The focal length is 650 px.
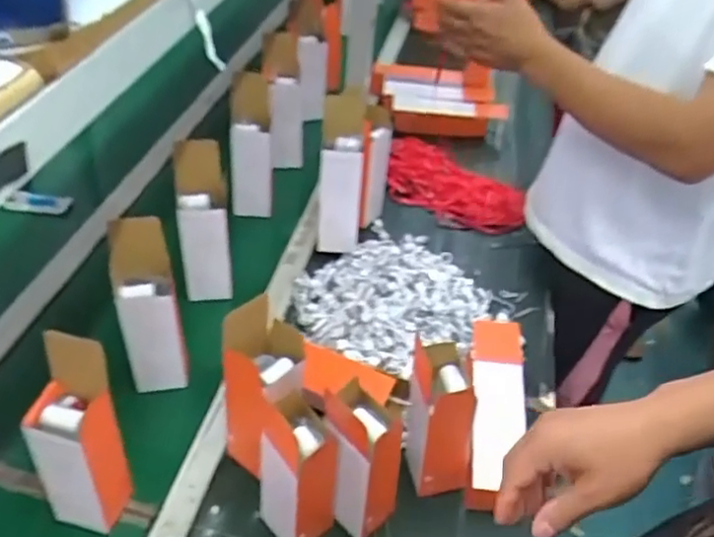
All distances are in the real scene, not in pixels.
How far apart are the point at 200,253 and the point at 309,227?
24.6 centimetres

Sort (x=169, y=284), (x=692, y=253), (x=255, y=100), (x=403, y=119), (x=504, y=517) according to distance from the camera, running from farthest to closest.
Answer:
(x=403, y=119) > (x=255, y=100) > (x=692, y=253) > (x=169, y=284) > (x=504, y=517)

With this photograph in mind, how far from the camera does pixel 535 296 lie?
1035 millimetres

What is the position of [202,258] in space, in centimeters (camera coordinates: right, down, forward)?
(-23.2, -1.6, 97.1)

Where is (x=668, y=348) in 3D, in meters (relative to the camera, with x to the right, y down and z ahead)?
(0.802, 0.207, 1.664)

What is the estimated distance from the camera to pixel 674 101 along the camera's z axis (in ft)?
2.40

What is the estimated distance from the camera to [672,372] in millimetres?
1707

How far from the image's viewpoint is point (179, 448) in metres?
1.07

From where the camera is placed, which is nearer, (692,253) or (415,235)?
(692,253)

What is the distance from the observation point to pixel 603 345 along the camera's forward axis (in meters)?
0.98

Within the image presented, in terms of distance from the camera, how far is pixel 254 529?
75.3 cm

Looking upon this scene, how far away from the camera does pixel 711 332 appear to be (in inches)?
64.23

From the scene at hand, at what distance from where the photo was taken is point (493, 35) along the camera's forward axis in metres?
0.86

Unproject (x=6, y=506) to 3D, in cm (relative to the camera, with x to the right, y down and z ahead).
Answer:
(-40.8, 27.7, 75.1)

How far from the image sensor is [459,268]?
3.317 feet

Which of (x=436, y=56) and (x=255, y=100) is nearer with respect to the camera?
(x=255, y=100)

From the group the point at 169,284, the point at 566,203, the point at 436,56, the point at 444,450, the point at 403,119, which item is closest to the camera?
the point at 444,450

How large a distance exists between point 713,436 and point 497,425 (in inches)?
16.67

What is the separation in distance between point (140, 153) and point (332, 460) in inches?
34.09

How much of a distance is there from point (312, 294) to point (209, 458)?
1.040ft

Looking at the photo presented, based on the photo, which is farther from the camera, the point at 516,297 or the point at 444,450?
the point at 516,297

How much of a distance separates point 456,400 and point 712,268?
1.770 feet

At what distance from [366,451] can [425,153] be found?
0.80 m
